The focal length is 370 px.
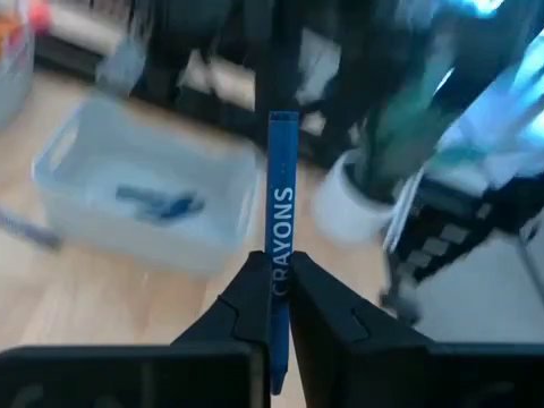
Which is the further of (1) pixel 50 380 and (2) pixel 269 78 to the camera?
(2) pixel 269 78

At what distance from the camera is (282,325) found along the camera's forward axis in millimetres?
100

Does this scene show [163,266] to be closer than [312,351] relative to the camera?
No

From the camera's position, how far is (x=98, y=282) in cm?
32.9

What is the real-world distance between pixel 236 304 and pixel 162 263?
31.5cm

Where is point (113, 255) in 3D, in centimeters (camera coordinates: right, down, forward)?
(-15.6, 5.1, 35.1)

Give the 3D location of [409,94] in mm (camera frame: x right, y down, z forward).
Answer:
(143, -115, 395)

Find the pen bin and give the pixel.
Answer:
[146,210]

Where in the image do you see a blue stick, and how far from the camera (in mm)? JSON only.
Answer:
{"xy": [281, 215], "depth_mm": 97}

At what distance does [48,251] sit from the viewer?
32.7 cm

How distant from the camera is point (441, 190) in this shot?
62.0 centimetres

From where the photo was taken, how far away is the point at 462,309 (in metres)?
1.66

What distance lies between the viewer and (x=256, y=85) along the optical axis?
0.22 meters

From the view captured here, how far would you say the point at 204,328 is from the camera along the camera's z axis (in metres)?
0.06

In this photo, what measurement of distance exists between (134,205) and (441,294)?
1.60m

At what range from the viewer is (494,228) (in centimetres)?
64.7

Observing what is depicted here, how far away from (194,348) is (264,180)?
18.28 inches

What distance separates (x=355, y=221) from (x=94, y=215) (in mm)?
302

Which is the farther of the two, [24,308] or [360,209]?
[360,209]
